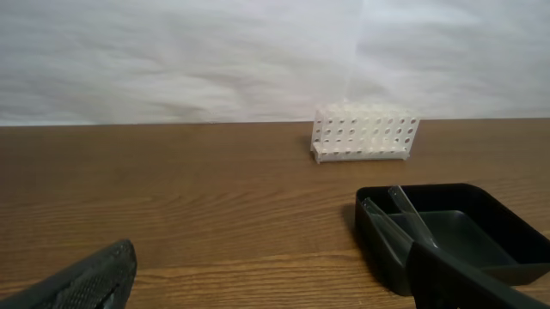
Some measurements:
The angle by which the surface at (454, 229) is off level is 2°.
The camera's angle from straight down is 60°.
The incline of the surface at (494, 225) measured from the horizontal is 82°.
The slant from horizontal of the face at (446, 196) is 82°.
